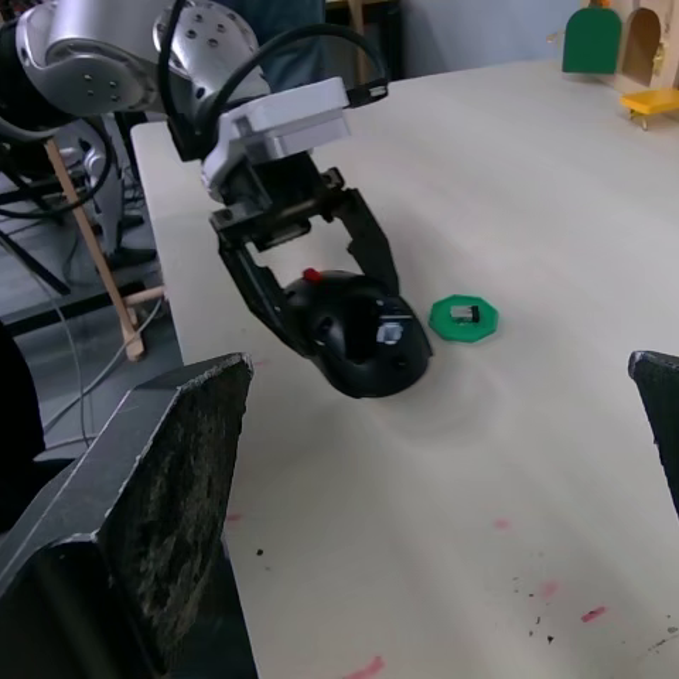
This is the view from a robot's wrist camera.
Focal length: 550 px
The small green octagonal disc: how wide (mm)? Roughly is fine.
46mm
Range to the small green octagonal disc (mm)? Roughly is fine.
371mm
